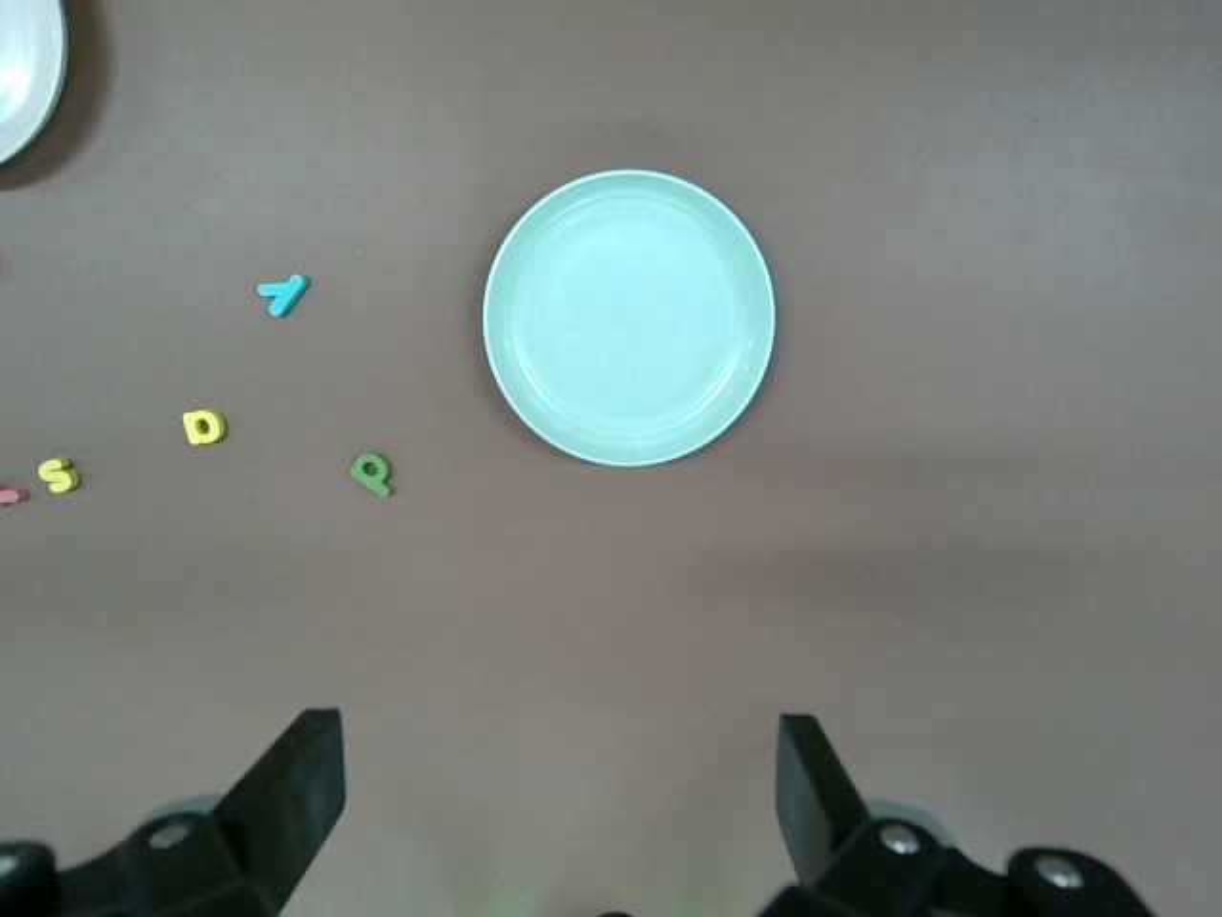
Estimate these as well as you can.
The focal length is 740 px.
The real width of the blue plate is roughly 20 centimetres.
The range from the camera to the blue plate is 52 centimetres.
